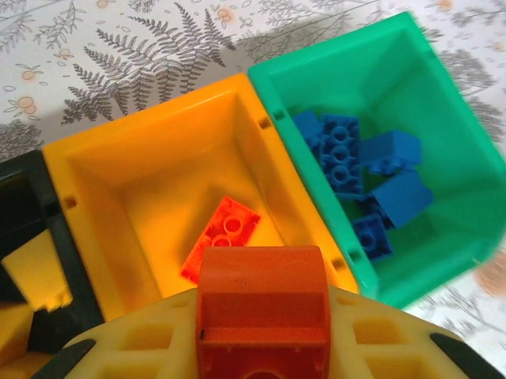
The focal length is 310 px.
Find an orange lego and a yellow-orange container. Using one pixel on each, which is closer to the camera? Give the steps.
Orange lego: pixel (264, 308), depth ~ 7.5 cm
Yellow-orange container: pixel (141, 181), depth ~ 23.6 cm
Depths: 7.5 < 23.6
Answer: orange lego
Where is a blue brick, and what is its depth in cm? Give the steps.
Position in the image: (369, 229)
Edges: (364, 217), (382, 257)
Size in the image = sqrt((382 - 364)**2 + (257 - 217)**2) = 44 px
True size ~ 3.2 cm
Distance from the camera = focal length * true size / size in the image = 310 * 3.2 / 44 = 22.5 cm
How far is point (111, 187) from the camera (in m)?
0.22
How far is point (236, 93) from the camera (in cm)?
18.0
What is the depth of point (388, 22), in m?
0.20
